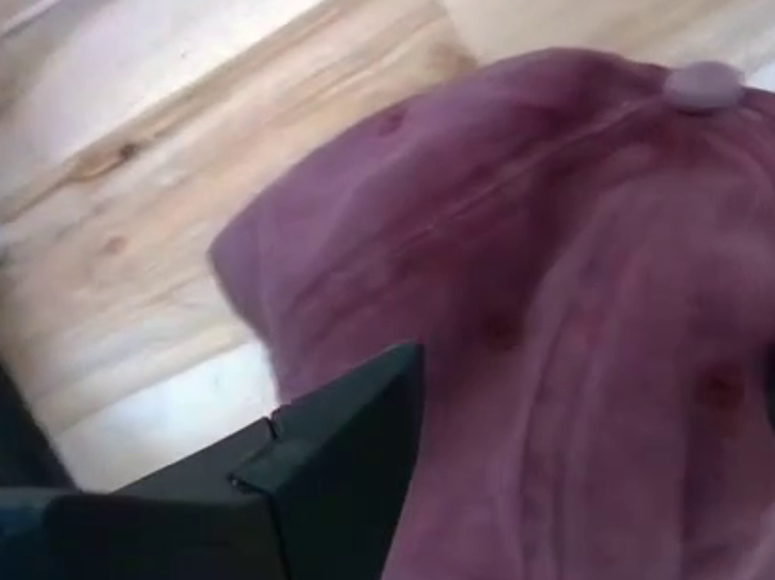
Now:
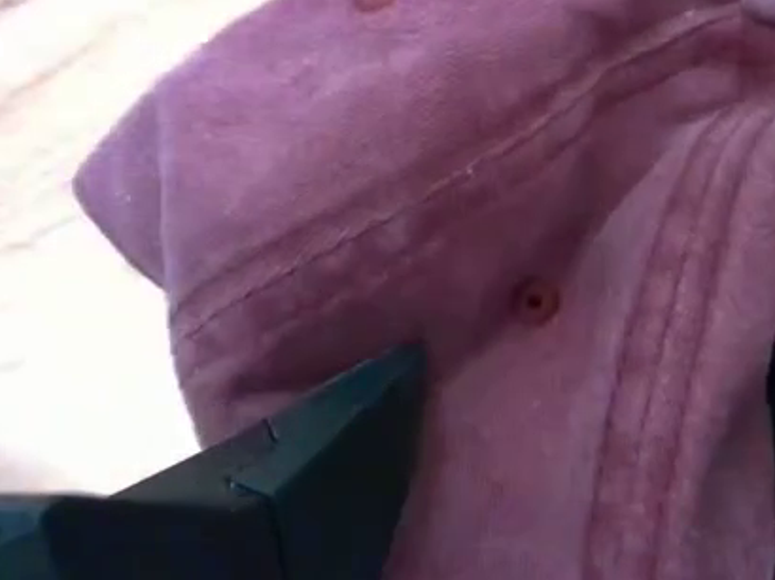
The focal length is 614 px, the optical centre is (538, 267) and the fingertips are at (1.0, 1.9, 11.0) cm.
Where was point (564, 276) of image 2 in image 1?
[522, 311]
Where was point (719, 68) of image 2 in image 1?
[645, 146]
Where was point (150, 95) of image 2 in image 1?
[255, 204]
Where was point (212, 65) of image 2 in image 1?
[294, 182]
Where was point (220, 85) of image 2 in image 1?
[298, 194]
